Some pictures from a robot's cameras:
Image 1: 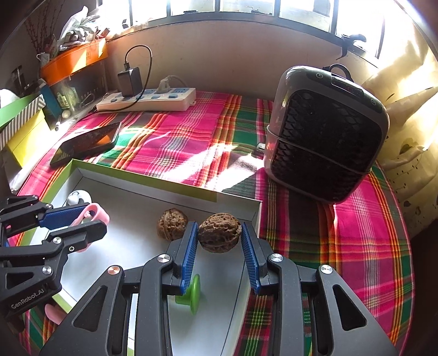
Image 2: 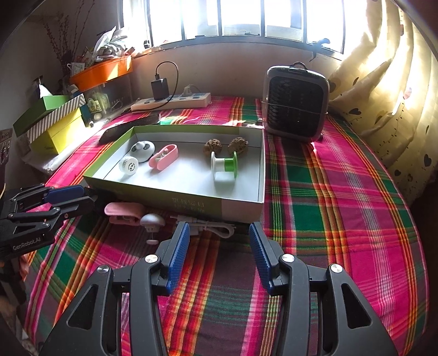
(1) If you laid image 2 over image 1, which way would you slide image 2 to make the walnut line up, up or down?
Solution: Down.
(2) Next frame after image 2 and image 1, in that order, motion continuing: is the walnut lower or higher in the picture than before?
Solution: Lower.
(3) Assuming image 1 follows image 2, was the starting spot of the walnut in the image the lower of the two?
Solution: No.
